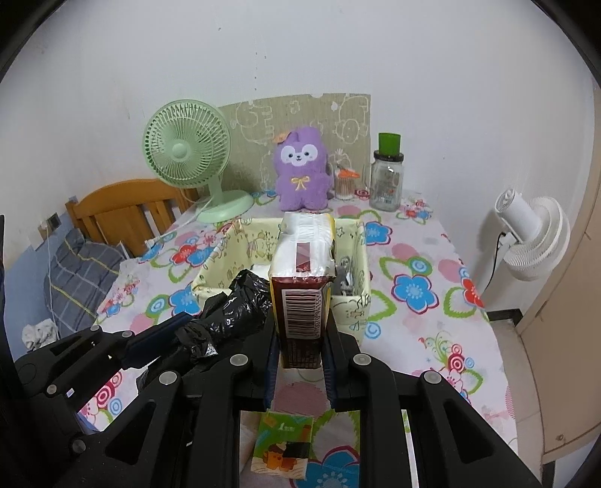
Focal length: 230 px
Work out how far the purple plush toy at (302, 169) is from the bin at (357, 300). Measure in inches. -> around 15.8 inches
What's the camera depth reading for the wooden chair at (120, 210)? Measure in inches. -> around 30.0 inches
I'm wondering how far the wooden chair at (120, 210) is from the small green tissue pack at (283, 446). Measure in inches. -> around 40.6 inches
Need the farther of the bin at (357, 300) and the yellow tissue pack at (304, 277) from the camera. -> the bin
